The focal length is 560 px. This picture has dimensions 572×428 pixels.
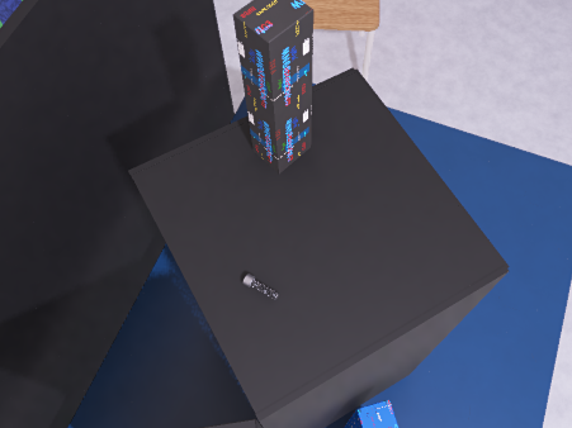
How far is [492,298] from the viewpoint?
3.953 ft

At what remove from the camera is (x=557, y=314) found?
1184 millimetres

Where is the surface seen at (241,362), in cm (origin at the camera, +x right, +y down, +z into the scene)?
(-4.3, 14.5, 55.0)

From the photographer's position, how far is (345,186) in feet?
2.07

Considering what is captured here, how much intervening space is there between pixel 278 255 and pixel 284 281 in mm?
30

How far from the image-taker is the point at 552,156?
7.941ft

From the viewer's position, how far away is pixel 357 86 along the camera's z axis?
69.1cm

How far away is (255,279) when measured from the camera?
1.925ft

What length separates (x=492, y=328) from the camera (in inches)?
46.29

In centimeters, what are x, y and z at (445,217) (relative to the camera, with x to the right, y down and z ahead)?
(17.6, 0.3, 61.1)

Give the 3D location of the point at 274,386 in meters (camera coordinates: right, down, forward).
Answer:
(-0.011, 0.166, 0.539)

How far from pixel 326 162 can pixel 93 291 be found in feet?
2.72

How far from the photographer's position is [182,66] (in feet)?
4.36

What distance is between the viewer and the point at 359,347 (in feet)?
1.81
